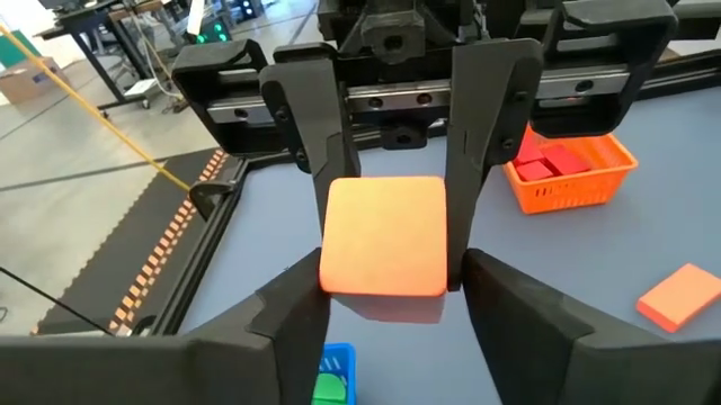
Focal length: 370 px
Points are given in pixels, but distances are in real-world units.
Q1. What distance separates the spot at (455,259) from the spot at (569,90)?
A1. 3.3 in

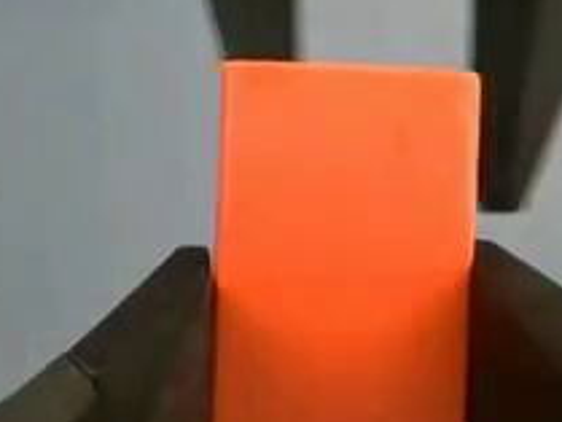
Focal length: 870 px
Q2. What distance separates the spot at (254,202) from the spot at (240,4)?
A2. 1.4 in

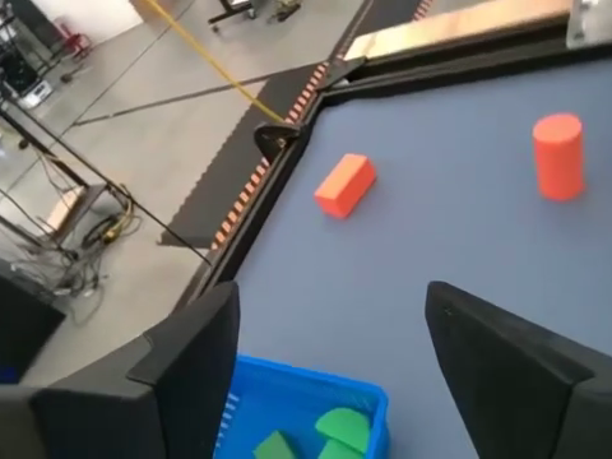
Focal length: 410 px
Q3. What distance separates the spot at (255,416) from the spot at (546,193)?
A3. 11.2 in

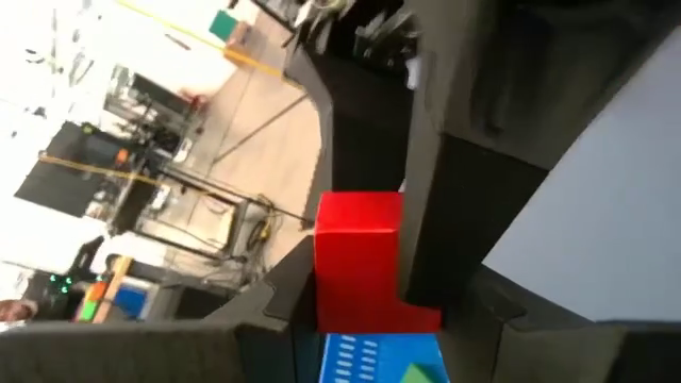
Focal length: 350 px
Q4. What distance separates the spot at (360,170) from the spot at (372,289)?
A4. 2.6 in

